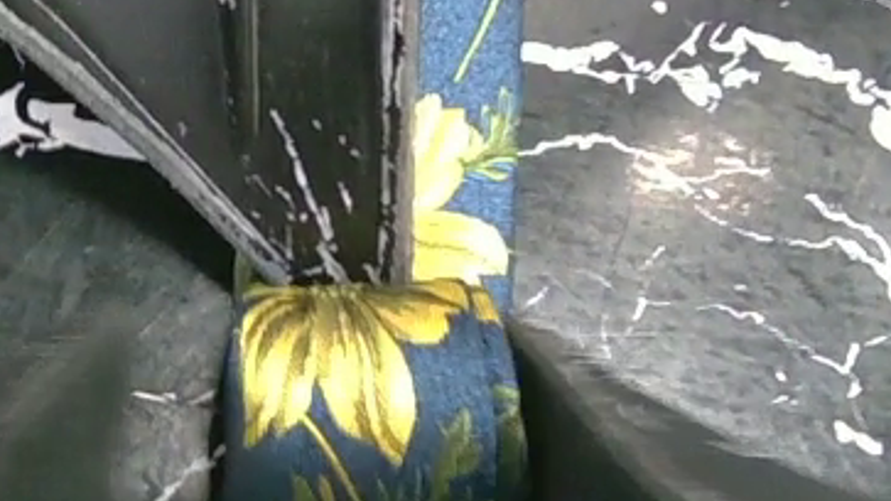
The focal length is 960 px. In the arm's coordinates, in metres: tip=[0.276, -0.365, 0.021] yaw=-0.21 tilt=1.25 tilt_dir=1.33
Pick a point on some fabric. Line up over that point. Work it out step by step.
Fabric: at (371, 428)
Where the gripper would land: (317, 334)
Error right in the image ≈ 0.005 m
Error up in the image ≈ -0.017 m
Image right, in the arm's axes = (cos(yaw), sin(yaw)) = (cos(-0.21), sin(-0.21)) = (0.978, -0.208)
Image up, in the arm's axes = (-sin(yaw), cos(yaw)) = (0.208, 0.978)
Move = error right * image right + error up * image up = 0.005 * (0.978, -0.208) + (-0.017) * (0.208, 0.978) = (0.001, -0.018) m
New position = tip + move = (0.276, -0.365) + (0.001, -0.018) = (0.277, -0.383) m
Length of the move = sqrt(0.001^2 + (-0.018)^2) = 0.018 m
Already lined up (within 0.02 m)? 0.018 < 0.02, so yes
